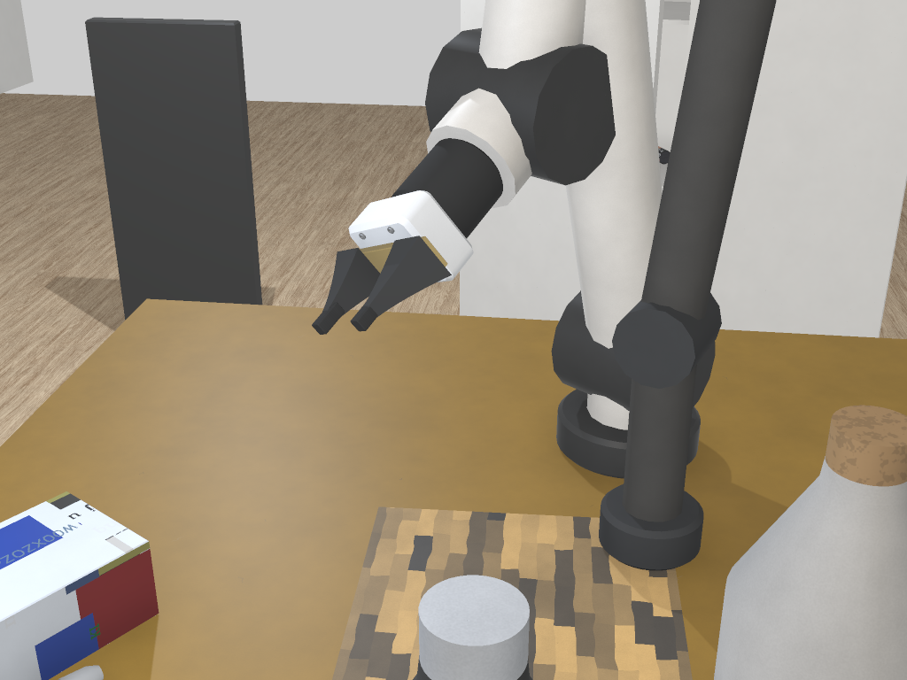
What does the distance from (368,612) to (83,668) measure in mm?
192

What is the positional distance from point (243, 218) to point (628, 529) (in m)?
1.91

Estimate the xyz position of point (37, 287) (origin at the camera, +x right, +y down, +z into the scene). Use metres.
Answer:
(-1.143, -0.145, 3.062)

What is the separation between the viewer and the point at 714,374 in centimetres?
112.4

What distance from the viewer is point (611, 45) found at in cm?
76.3

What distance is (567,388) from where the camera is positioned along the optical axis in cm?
109.7

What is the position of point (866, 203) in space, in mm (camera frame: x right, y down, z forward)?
(698, -231, 1882)

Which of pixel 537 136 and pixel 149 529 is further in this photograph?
pixel 149 529

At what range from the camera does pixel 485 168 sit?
739 millimetres

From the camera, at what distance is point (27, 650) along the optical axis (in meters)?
0.70

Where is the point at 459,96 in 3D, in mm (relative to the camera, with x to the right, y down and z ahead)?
(4, -170, 777)

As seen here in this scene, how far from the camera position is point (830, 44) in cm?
179.2

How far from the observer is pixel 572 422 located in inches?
37.86

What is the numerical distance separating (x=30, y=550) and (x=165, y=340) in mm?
474

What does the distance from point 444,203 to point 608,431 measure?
314 millimetres

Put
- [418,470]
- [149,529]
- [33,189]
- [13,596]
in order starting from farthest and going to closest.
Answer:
[33,189] > [418,470] > [149,529] > [13,596]

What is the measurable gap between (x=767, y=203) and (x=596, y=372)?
110.5 cm

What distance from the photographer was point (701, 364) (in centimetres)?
94.4

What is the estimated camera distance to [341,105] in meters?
5.04

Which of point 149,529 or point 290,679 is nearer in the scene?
point 290,679

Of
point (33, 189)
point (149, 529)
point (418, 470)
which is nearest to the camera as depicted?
point (149, 529)

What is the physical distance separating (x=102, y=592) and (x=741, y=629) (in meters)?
0.47

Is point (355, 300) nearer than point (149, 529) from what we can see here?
Yes
